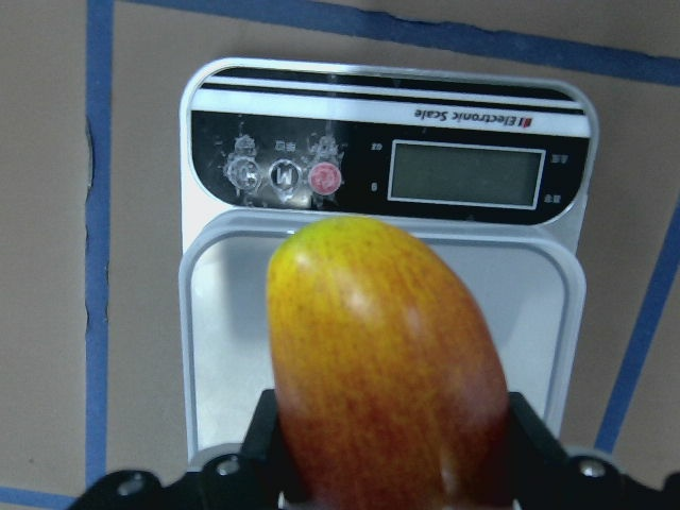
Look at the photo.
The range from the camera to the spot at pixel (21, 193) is 19.8 cm.
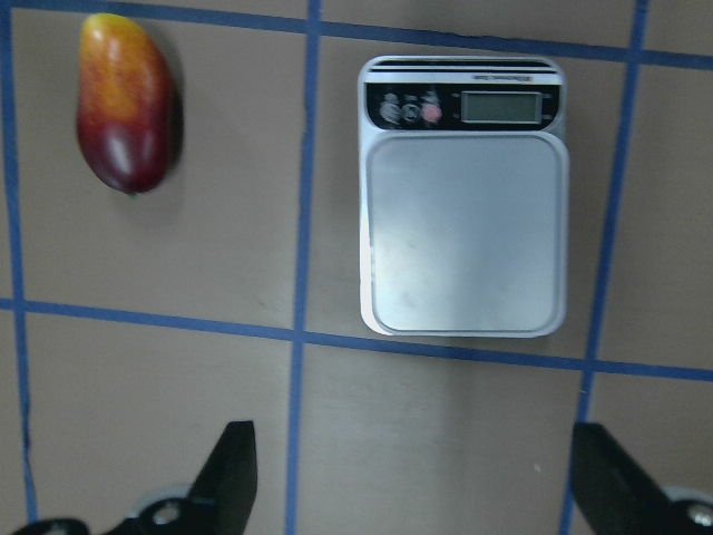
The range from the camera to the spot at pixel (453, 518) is 45.1 cm.
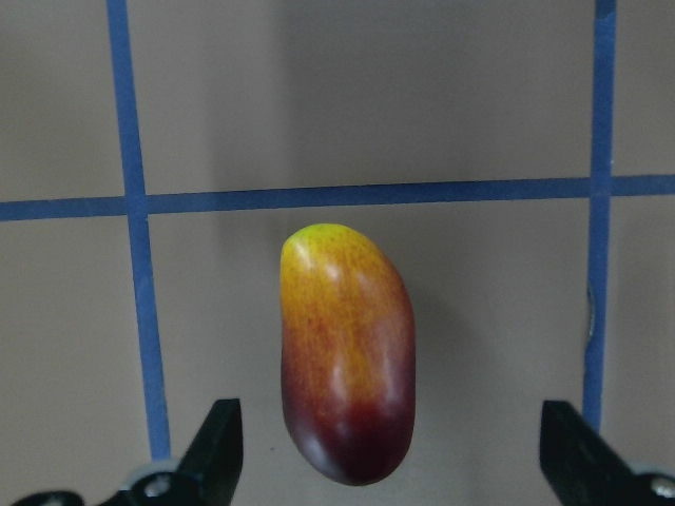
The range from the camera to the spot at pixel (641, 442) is 26.0 cm.
